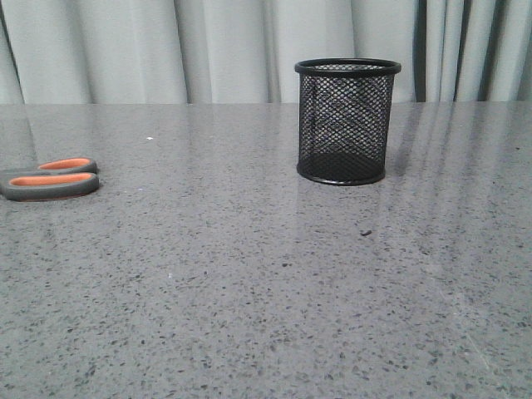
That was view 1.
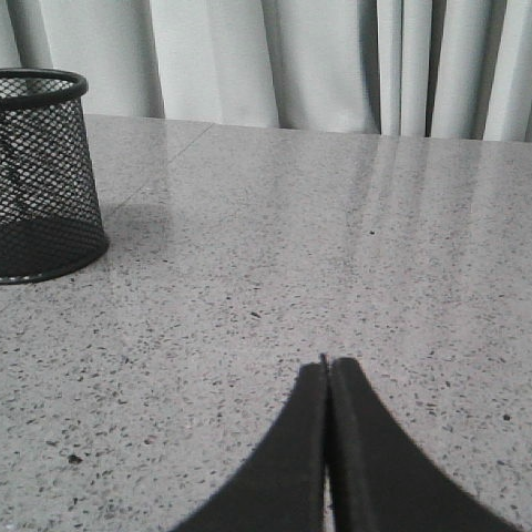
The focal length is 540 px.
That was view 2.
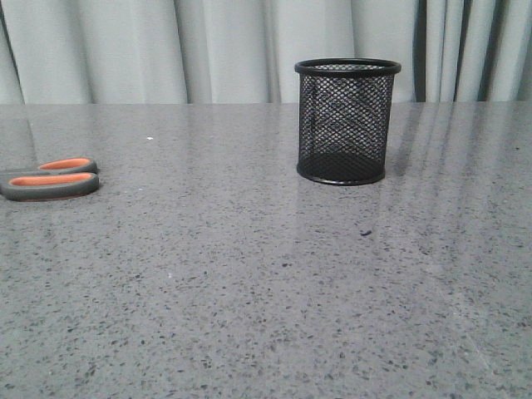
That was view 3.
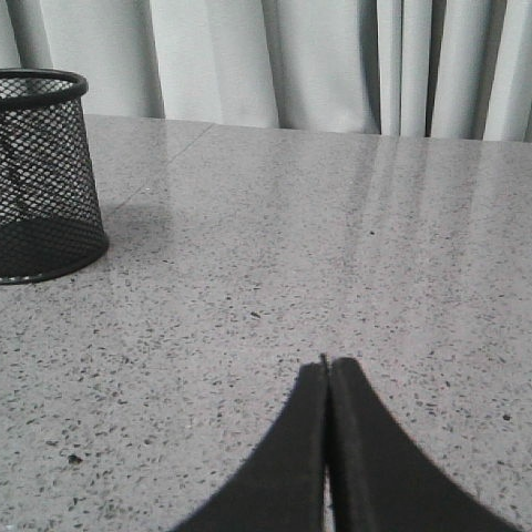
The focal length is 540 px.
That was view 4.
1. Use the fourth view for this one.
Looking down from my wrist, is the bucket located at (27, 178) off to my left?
yes
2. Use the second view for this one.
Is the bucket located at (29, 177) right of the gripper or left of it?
left
